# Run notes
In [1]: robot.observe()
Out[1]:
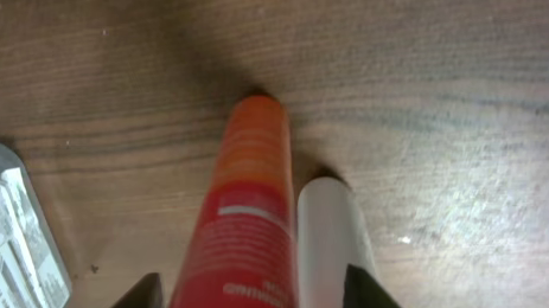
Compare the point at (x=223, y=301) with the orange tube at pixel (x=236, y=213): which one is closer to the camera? the point at (x=223, y=301)
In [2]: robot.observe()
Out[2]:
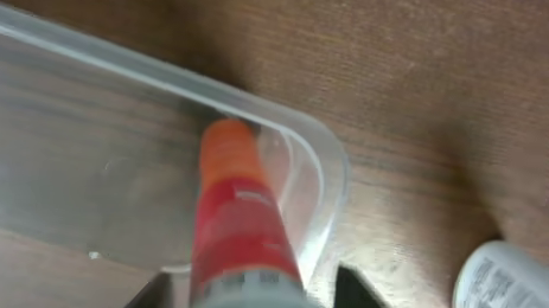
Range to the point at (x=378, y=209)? around 9.0 in
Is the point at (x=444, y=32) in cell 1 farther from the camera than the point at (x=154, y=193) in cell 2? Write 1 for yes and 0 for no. 0
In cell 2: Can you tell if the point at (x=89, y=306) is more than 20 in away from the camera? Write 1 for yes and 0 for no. 0
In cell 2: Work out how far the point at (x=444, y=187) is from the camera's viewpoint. around 9.0 in
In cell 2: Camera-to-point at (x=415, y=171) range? around 8.8 in
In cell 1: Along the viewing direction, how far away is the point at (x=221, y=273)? around 3.1 in
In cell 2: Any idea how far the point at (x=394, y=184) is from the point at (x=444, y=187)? around 1.2 in
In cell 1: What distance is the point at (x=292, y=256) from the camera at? around 3.8 in
